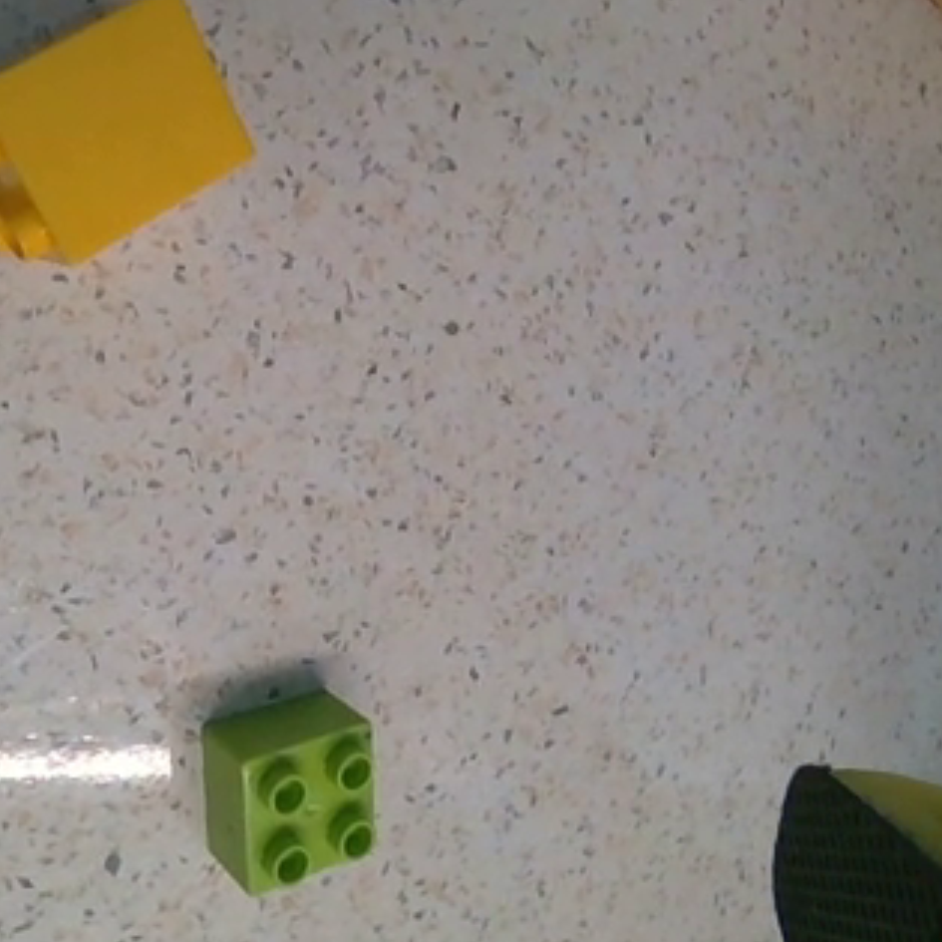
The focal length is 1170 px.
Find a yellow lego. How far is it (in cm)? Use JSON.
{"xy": [88, 139], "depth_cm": 18.4}
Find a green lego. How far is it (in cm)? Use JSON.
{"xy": [285, 767], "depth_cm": 23.8}
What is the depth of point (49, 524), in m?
0.22
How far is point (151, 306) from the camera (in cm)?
22.8
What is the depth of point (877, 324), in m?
0.35
